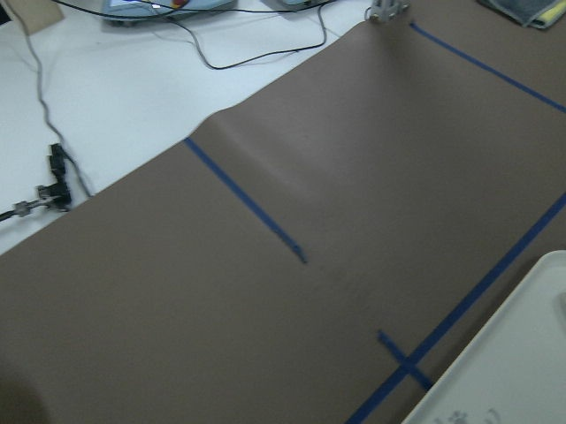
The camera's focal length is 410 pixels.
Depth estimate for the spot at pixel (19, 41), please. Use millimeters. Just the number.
712
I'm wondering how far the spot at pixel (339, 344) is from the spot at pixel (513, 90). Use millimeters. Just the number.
424
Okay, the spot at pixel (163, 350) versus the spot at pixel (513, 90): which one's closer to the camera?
spot at pixel (163, 350)
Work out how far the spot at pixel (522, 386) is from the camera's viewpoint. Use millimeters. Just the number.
369
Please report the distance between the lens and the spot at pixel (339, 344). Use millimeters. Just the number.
400
